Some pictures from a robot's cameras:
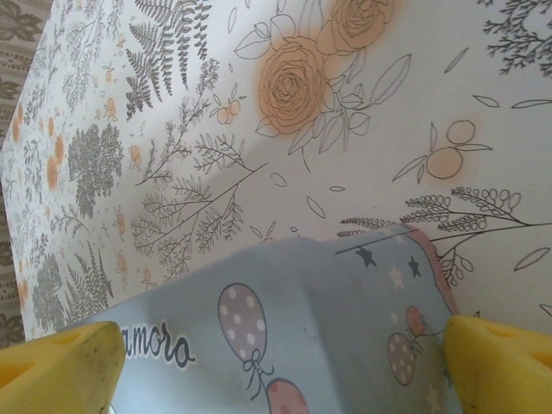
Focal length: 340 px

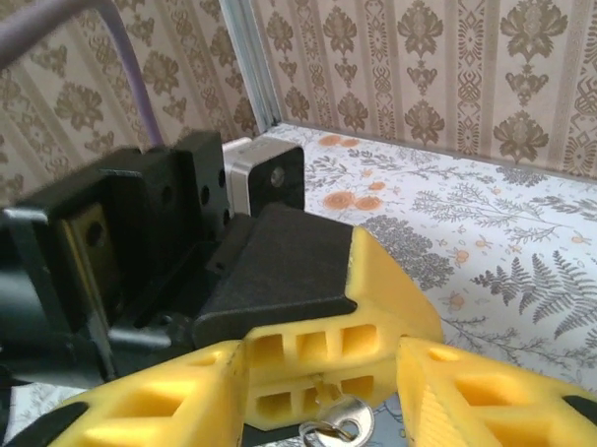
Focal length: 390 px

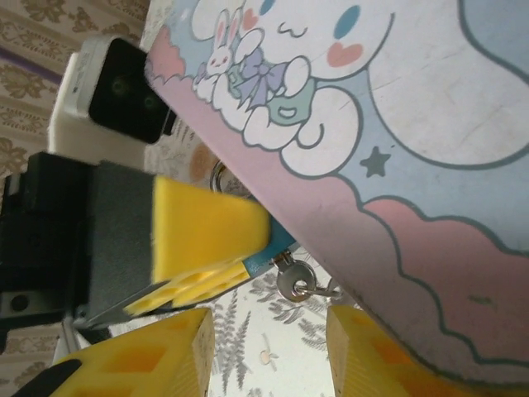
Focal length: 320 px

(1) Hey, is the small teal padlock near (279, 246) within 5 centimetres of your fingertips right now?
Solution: Yes.
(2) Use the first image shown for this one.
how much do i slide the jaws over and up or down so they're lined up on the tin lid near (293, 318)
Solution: 0.1 centimetres to the right; 2.6 centimetres up.
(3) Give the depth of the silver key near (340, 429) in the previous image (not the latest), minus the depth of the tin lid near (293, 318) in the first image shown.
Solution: 4.6 centimetres.
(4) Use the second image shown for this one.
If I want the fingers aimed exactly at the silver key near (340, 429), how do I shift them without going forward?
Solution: 0.5 centimetres to the right; 3.0 centimetres down.
